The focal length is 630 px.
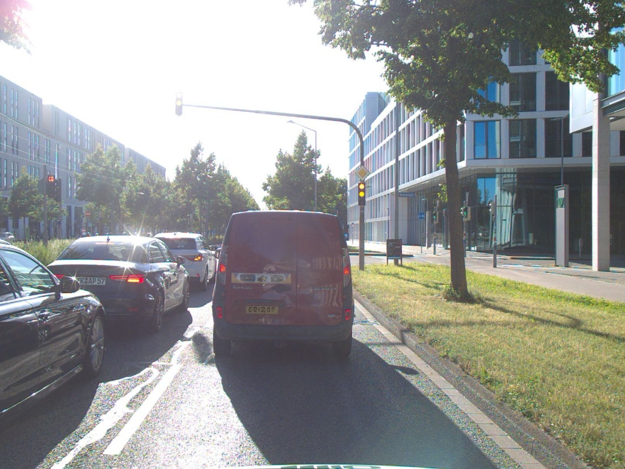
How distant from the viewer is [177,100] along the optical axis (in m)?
23.0

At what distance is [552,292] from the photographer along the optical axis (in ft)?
58.0

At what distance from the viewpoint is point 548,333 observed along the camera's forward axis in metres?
9.11

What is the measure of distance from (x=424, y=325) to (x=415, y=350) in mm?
1072

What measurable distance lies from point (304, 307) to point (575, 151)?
46245 mm

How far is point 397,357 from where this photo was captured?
8.11m

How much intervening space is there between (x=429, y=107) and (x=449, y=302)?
4225 millimetres

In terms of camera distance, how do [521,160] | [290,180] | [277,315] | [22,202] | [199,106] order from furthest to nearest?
[22,202] → [290,180] → [521,160] → [199,106] → [277,315]

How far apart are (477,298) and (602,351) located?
576 centimetres

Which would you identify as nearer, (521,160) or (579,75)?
(579,75)

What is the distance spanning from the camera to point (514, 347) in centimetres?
804

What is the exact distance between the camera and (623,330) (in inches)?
375

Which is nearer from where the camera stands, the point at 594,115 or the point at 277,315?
the point at 277,315

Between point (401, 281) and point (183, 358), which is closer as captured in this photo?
point (183, 358)

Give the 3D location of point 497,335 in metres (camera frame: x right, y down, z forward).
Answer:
(2.58, 1.34, 8.84)

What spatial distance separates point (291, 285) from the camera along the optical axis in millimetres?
7463

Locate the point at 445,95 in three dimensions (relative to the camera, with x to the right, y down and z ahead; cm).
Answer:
(275, -272, 1305)

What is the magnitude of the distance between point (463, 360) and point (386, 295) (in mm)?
7060

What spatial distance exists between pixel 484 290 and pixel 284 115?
10510 millimetres

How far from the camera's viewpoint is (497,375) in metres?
6.31

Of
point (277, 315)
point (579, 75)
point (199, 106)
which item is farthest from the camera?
point (199, 106)

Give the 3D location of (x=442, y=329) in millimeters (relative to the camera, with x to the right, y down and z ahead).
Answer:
(1911, 1330, 9325)

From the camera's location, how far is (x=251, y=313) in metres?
7.42
